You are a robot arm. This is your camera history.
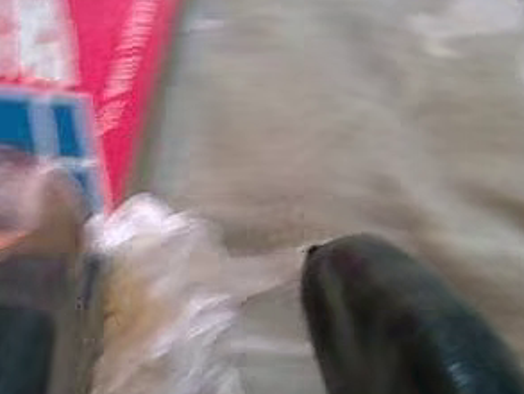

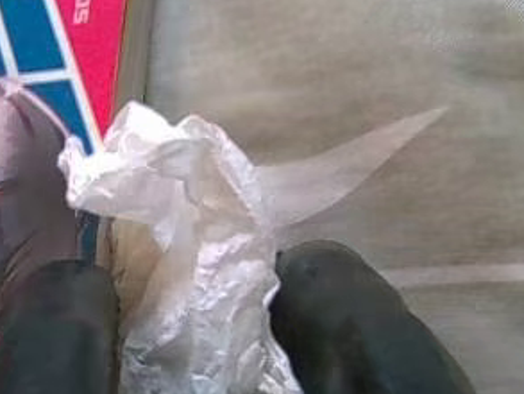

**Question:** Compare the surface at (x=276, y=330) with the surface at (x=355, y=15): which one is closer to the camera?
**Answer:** The surface at (x=276, y=330)

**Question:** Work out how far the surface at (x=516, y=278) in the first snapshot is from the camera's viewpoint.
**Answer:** 16.2cm

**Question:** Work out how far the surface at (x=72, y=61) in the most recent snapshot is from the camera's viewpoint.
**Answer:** 11.8cm

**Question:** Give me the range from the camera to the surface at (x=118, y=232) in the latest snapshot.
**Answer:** 11.1cm

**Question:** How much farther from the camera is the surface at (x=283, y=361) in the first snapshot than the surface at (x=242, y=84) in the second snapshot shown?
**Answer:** 3.0cm

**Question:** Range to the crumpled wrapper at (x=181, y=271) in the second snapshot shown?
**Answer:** 10.4cm

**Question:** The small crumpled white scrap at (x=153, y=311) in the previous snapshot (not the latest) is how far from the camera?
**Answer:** 13.5cm

